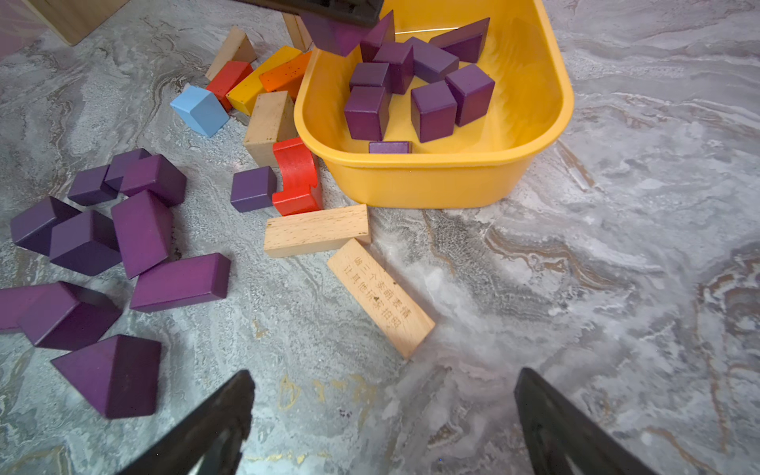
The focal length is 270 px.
After mirroring the image horizontally, which of the two has the larger x coordinate, the purple brick at x=186, y=282 or the purple cube at x=434, y=104?
a) the purple brick
b) the purple cube
Answer: a
Which border of the image, right or left, is nearer to the light-blue block at x=199, y=107?
a) left
b) right
Answer: a
Viewing this image upside down (turned, not mirrored), which side of the purple cube at x=434, y=104 is the purple brick at x=186, y=282 on, right or left?
a) right
b) left
Answer: a
If y coordinates were measured upward from the bottom edge of the photo, which of the light-blue block at x=199, y=107 or the purple brick at x=186, y=282 would have the larger y?
a) the purple brick
b) the light-blue block
Answer: b
